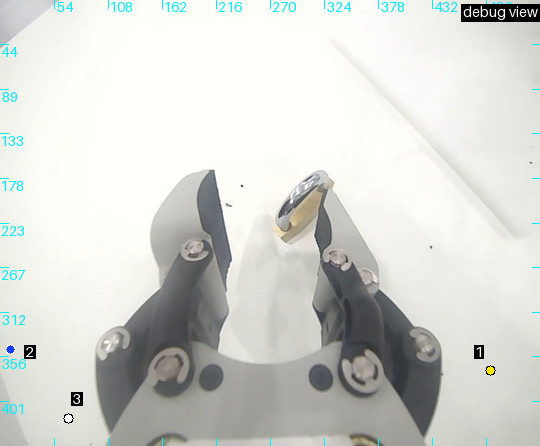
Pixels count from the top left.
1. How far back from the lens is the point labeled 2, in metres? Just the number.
0.206
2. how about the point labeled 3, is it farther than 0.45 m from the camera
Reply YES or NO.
NO
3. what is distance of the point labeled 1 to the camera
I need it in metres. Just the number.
0.153
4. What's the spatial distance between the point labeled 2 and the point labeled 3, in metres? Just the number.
0.076
